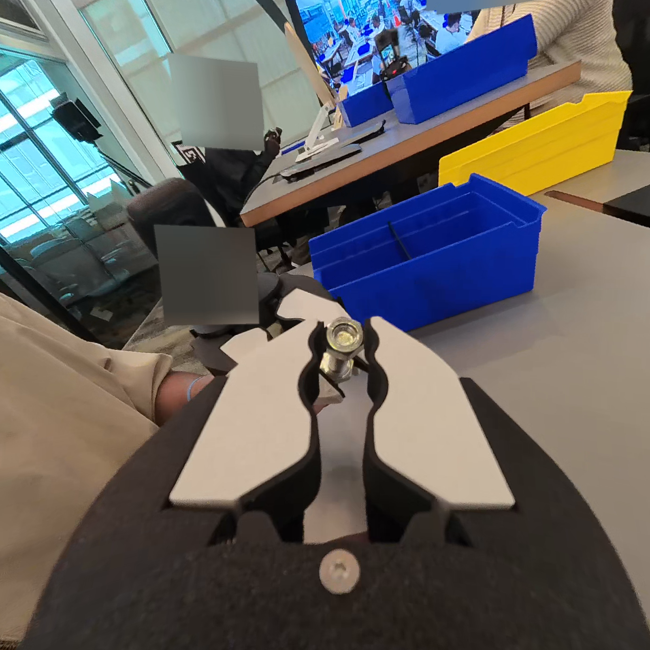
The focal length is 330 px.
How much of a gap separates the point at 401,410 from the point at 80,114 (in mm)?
4058

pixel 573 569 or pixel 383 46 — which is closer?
pixel 573 569

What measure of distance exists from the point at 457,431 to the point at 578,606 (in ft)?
0.115

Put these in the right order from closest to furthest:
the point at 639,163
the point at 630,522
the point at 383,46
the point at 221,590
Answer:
the point at 221,590 → the point at 630,522 → the point at 639,163 → the point at 383,46

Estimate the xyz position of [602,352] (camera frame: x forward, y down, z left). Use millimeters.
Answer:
(287, 26, -261)

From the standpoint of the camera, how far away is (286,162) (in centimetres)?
141.3

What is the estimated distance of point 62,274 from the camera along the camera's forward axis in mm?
3846

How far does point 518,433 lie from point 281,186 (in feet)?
2.887

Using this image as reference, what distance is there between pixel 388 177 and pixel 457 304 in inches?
18.39

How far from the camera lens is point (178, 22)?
411.8 centimetres

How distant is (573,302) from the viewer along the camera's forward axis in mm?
349

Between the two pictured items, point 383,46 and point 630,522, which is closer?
point 630,522

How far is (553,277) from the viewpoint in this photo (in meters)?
0.396

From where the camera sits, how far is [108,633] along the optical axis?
0.042 meters

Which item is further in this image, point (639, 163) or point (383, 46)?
point (383, 46)

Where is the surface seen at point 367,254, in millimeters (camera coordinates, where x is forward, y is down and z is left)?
(565, -119, -77)

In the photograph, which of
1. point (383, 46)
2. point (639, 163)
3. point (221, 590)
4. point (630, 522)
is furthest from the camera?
point (383, 46)

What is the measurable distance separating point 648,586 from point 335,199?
0.764m

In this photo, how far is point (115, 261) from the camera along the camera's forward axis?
4.098 meters

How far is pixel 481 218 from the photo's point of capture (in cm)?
50.5

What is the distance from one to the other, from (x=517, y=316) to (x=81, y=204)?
17.032 feet

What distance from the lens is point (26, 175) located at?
4084 millimetres

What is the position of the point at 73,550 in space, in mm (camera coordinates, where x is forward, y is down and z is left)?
(56, 38, 42)
